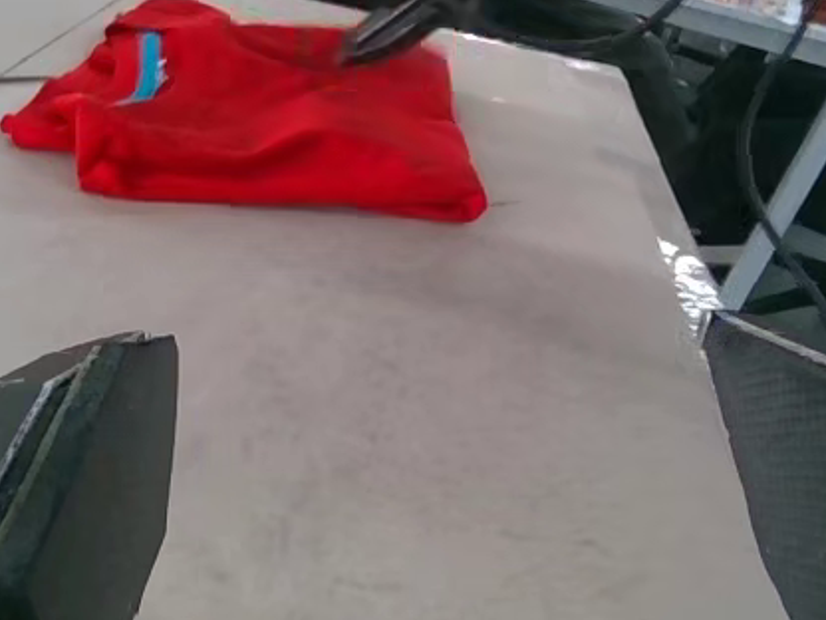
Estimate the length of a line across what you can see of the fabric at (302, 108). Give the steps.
True size ≈ 21.5 cm
Endpoints: (41, 90), (453, 119)
Size in the image = √((453 - 41)² + (119 - 90)²) = 413 px
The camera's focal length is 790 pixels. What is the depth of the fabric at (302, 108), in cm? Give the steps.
Distance from the camera = focal length · true size / size in the image = 790 · 21.5 / 413 = 41.1 cm
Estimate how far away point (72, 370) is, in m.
0.076
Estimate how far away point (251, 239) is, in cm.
34.1
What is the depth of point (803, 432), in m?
0.079
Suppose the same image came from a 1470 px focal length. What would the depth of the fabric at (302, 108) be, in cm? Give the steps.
Distance from the camera = focal length · true size / size in the image = 1470 · 21.5 / 413 = 76.5 cm
